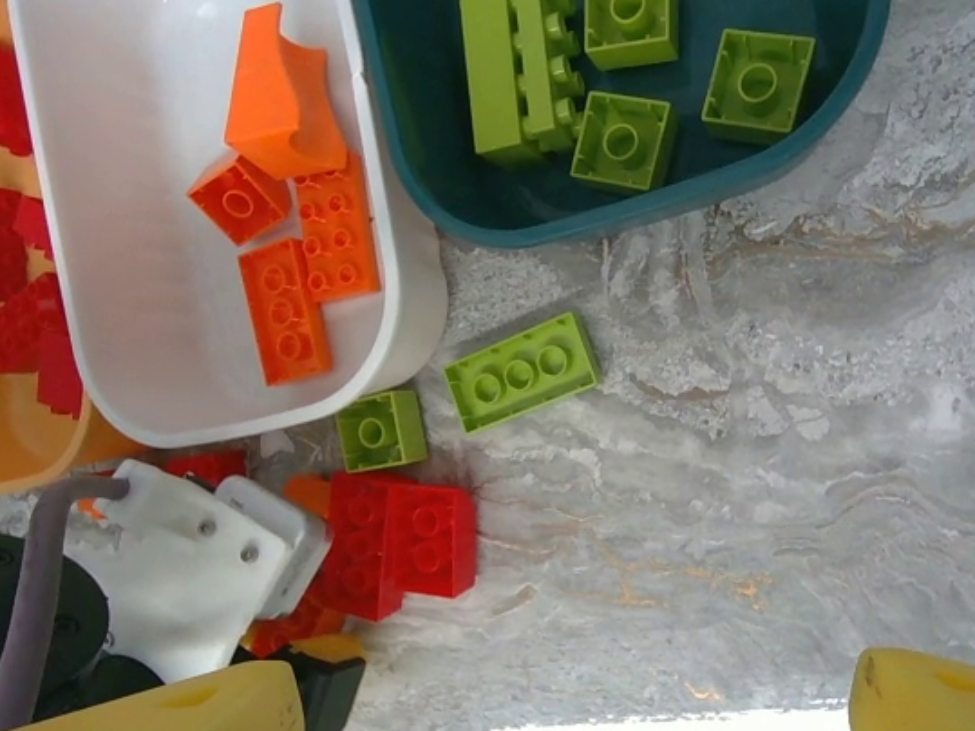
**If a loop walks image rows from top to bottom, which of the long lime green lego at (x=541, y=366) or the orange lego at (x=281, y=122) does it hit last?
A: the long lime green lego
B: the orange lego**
A: the long lime green lego

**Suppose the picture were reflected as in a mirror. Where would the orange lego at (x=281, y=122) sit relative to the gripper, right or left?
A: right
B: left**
A: right

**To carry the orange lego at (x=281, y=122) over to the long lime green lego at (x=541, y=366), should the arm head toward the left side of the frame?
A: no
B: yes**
A: no

